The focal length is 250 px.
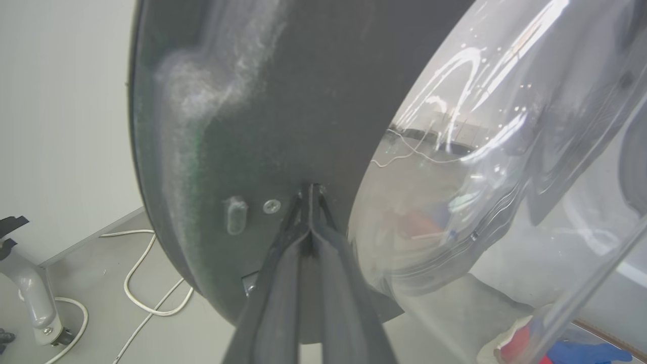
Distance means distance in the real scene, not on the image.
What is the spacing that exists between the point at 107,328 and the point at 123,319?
0.121 ft

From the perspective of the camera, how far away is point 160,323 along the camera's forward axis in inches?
22.49

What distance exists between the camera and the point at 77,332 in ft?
1.879

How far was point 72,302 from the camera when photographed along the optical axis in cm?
63.3

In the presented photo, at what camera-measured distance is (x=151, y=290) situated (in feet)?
2.105

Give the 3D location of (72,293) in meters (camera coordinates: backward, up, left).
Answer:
(-0.650, -0.325, 0.679)

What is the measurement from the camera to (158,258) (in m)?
0.722

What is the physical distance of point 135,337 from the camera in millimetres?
554

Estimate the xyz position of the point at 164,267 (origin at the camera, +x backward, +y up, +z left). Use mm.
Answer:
(-695, -261, 441)

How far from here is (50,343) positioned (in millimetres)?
549

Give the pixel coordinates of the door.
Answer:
[242, 127]

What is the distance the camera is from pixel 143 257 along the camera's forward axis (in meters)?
0.733
